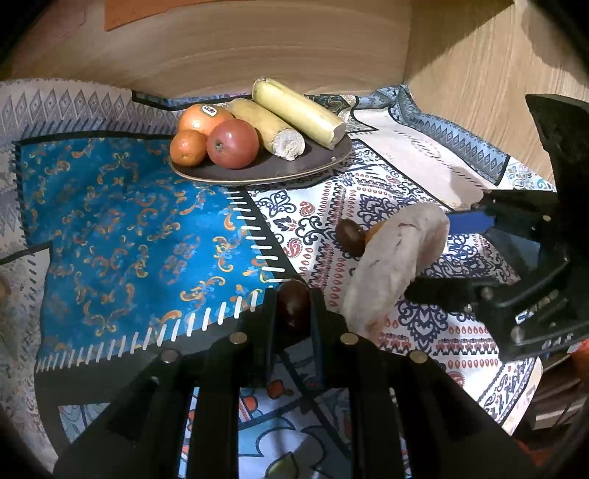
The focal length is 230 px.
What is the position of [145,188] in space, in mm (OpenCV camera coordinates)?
(-148, -49, 186)

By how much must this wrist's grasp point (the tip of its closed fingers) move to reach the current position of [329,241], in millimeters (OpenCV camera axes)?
(26, -32, 32)

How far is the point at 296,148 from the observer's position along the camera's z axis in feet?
0.686

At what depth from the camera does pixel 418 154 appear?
26.8 centimetres

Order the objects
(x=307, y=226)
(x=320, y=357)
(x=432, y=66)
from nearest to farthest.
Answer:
(x=320, y=357) < (x=307, y=226) < (x=432, y=66)

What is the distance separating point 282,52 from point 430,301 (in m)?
0.354

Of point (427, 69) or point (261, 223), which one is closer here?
point (261, 223)

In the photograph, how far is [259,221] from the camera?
0.566 feet

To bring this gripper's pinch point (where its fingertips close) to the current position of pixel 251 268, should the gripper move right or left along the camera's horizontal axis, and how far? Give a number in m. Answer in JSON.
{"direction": "left", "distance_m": 0.028}

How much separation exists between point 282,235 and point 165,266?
8.9 centimetres

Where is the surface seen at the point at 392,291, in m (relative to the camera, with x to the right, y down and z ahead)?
(0.041, 0.022, 0.087)

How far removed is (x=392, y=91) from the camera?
1.128ft

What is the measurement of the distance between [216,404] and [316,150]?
0.775ft

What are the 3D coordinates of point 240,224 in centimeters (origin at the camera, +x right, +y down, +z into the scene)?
(-4.1, -1.0, 17.0)

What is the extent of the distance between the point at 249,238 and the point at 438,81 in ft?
1.435

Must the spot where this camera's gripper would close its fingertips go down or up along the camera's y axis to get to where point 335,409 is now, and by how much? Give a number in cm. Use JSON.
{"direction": "down", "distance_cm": 4.9}

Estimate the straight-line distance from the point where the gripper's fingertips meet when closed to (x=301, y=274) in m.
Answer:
0.018

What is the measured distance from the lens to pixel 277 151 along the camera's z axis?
0.662 ft

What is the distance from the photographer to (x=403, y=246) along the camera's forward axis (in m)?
0.095

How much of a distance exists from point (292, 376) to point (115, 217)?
0.193 metres

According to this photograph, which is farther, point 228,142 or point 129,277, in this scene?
point 228,142

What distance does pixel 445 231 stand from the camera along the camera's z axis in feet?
0.337

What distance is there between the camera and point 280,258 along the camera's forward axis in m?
0.152

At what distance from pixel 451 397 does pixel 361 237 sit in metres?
0.113

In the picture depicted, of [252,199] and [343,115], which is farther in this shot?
[343,115]

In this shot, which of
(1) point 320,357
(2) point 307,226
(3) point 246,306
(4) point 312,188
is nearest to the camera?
(1) point 320,357

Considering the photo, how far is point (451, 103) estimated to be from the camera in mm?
284
